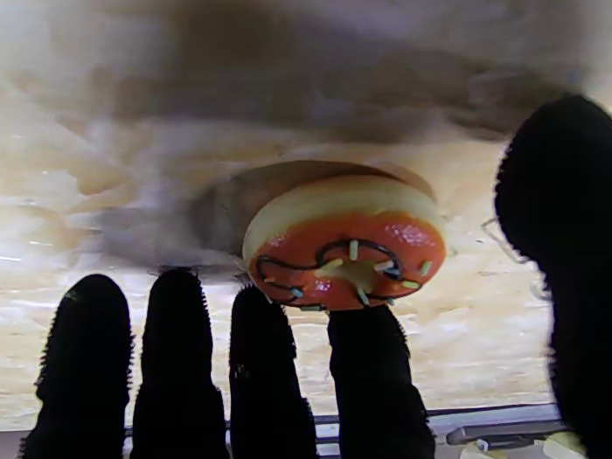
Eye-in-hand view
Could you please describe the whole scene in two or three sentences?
A donut with orange icing, dark squiggly lines and pale sprinkles sits on a light, wood-like surface with shadows across it. Black, finger-like gripper parts reach in from the bottom and the right. Along the bottom edge there is a pale strip with a few partly visible items near the right corner.
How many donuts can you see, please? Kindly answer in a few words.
Just one.
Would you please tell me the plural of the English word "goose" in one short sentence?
The plural of "goose" is "geese".
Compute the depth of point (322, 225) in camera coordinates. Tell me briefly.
10.4cm from the camera.
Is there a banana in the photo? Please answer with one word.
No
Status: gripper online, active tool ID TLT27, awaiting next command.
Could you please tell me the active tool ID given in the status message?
The active tool ID is TLT27.
